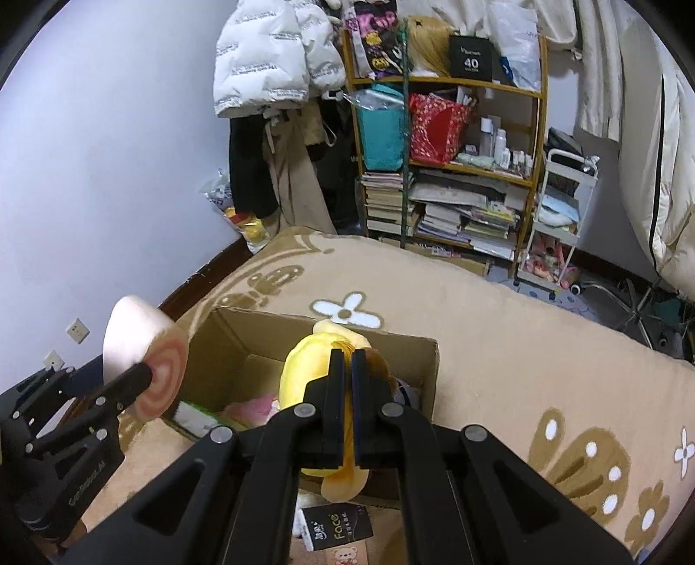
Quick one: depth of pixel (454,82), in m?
0.636m

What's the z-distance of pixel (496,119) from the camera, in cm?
74.3cm

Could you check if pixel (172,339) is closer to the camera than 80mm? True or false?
false

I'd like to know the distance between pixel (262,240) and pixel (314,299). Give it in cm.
85.5cm

